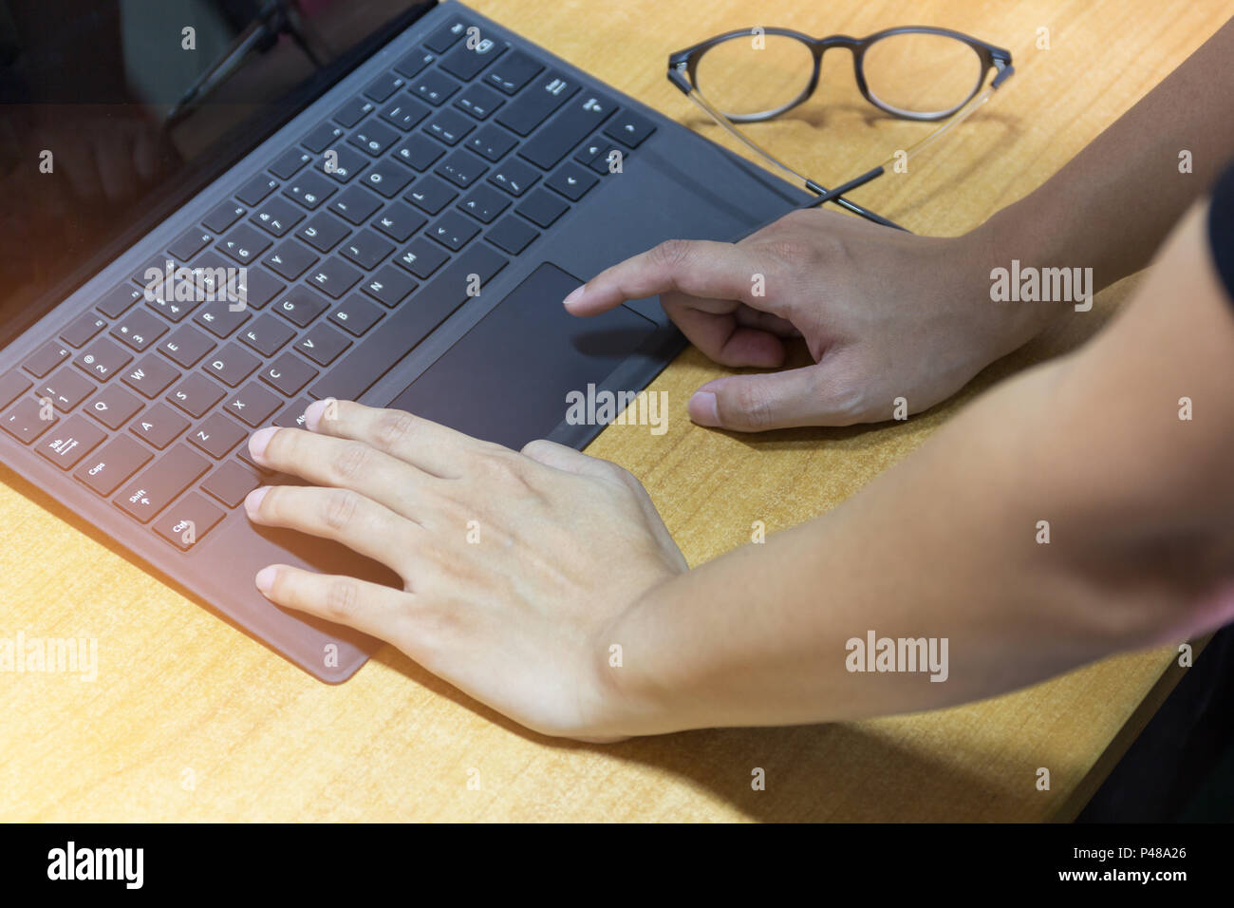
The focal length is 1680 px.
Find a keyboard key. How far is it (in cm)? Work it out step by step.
Location: (407, 325)
Endpoints: (316, 397), (494, 251)
Size in the image = sqrt((494 - 316)**2 + (397 - 251)**2) = 230 px
True size ~ 8.4 cm
Depth = focal length * true size / size in the image = 1680 * 8.4 / 230 = 61.4 cm
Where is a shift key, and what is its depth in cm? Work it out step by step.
Location: (160, 483)
Endpoints: (122, 509), (197, 456)
Size in the image = sqrt((197 - 122)**2 + (509 - 456)**2) = 92 px
True size ~ 3.1 cm
Depth = focal length * true size / size in the image = 1680 * 3.1 / 92 = 56.6 cm
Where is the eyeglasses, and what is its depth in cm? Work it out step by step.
Location: (876, 68)
Endpoints: (669, 81), (1015, 70)
Size in the image = sqrt((1015 - 669)**2 + (81 - 70)**2) = 346 px
True size ~ 14.8 cm
Depth = focal length * true size / size in the image = 1680 * 14.8 / 346 = 71.9 cm
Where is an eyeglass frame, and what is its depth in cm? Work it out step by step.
Location: (858, 48)
Endpoints: (682, 93), (1013, 73)
Size in the image = sqrt((1013 - 682)**2 + (93 - 73)**2) = 332 px
True size ~ 14.0 cm
Depth = focal length * true size / size in the image = 1680 * 14.0 / 332 = 70.8 cm
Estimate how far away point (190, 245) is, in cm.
61.8
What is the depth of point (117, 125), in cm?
61.3
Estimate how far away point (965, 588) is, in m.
0.440
